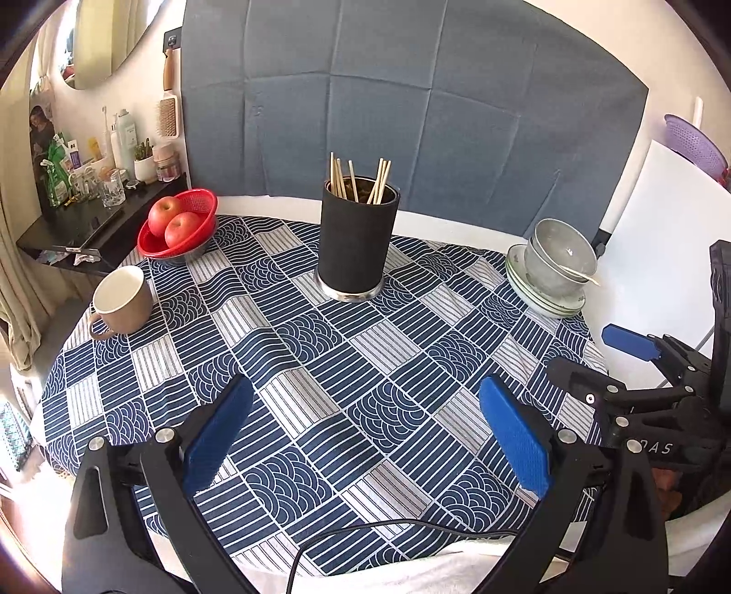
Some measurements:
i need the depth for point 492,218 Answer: 656mm.
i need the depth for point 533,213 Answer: 626mm.
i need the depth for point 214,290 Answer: 415mm.
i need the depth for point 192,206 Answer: 484mm.
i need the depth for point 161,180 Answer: 547mm.
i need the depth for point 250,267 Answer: 466mm.
